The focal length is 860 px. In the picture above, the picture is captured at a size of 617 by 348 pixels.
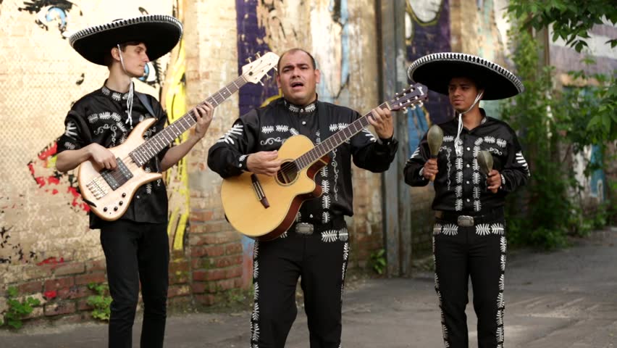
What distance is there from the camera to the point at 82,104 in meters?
5.09

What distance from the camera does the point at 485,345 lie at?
5.09 m

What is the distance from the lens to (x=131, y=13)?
7.28 meters

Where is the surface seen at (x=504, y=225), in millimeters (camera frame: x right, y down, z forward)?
(1208, 315, 5293)

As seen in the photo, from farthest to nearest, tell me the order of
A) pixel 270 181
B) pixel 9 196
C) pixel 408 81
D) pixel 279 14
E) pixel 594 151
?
pixel 594 151
pixel 408 81
pixel 279 14
pixel 9 196
pixel 270 181

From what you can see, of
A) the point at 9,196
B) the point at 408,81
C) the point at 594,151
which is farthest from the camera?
the point at 594,151

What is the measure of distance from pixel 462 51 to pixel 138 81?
5613 millimetres

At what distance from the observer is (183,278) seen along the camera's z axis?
766 cm

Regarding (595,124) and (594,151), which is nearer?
(595,124)

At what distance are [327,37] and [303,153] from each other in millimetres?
4811

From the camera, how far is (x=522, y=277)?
9.91 m

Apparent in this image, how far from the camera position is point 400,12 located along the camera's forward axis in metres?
9.87

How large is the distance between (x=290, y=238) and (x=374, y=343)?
2281mm

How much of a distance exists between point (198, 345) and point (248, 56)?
9.35 ft

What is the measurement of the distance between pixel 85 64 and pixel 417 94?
3351 millimetres

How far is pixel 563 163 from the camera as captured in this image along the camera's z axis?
13391mm

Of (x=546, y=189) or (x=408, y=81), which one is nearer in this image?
(x=408, y=81)

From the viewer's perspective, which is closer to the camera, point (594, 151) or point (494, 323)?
point (494, 323)

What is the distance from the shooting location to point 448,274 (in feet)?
16.8

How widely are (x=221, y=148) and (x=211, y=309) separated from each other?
3253mm

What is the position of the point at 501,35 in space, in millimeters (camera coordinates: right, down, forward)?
(2852, -2049, 12680)

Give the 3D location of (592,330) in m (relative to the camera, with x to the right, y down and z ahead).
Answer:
(2.25, 1.24, 6.82)

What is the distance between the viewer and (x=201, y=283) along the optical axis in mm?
7738
